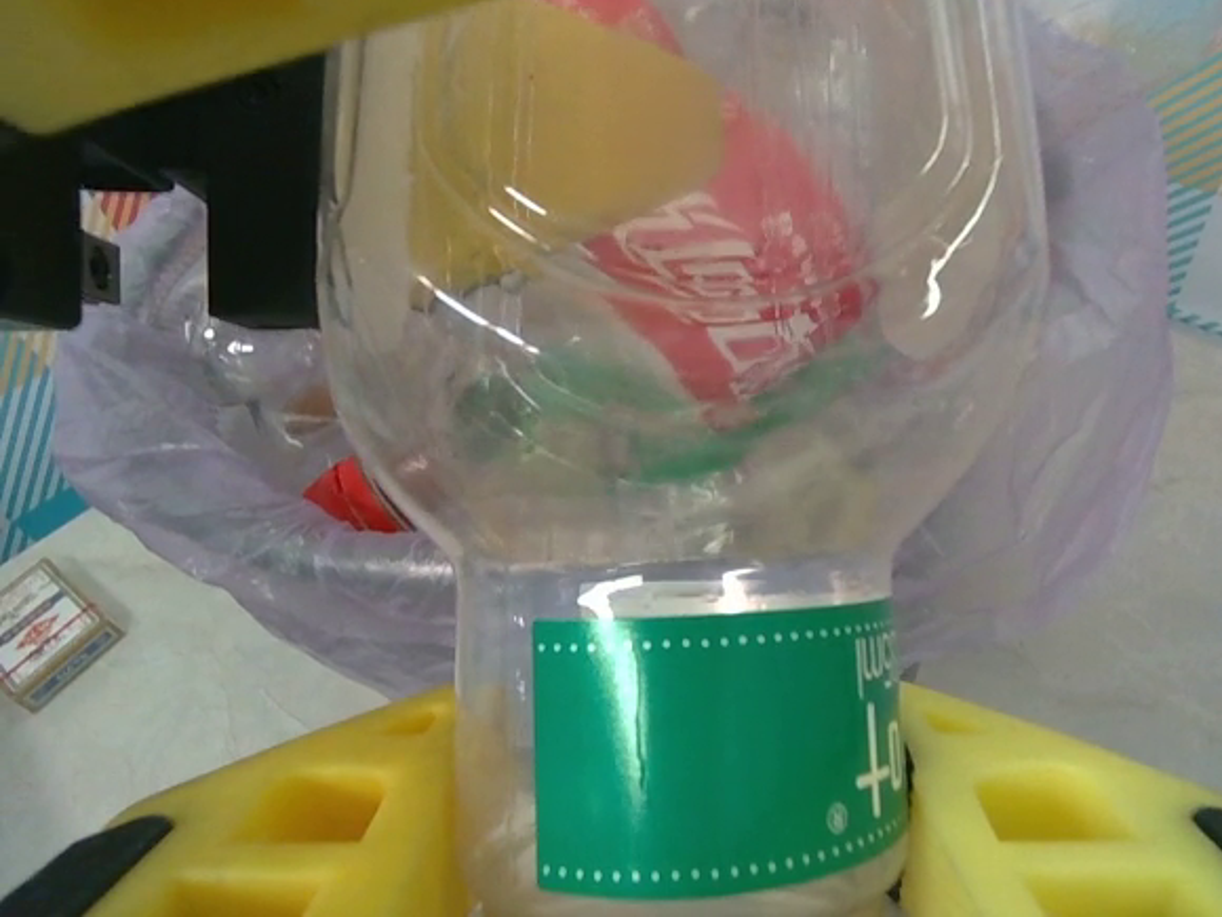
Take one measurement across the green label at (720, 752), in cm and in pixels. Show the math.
Actual span ≈ 2.9 cm
Edge pixels: (537, 763), (899, 743)
Apparent span = √((899 - 537)² + (763 - 743)²) = 363 px
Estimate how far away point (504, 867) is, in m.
0.06
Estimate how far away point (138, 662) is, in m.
0.48
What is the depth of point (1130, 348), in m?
0.15
